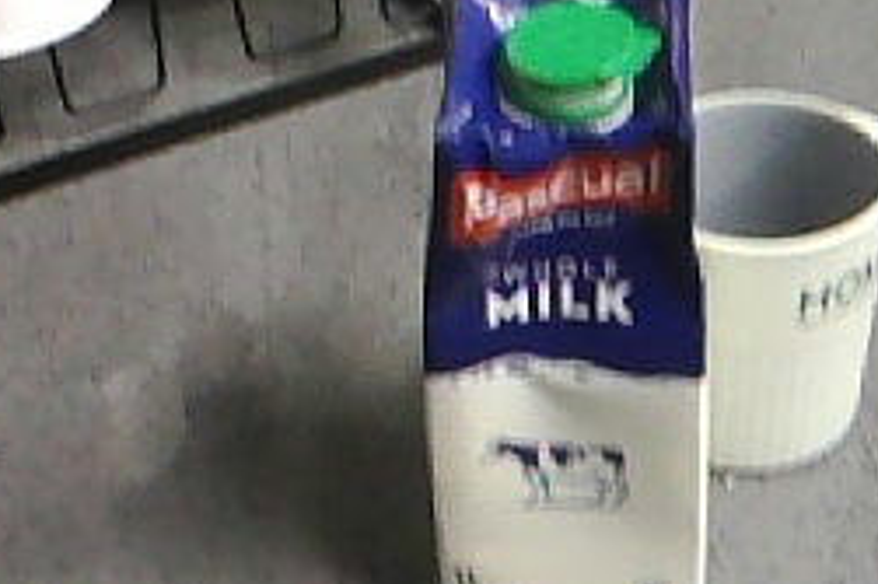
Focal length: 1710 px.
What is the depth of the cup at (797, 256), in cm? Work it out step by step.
Actual size ≈ 11.7 cm
Edges: (797, 92), (797, 463)
Size in the image = 463 - 92 = 371 px
Distance = focal length * actual size / size in the image = 1710 * 11.7 / 371 = 53.9 cm
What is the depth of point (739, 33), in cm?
74.2
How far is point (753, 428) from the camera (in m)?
0.528
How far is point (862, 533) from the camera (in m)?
0.520
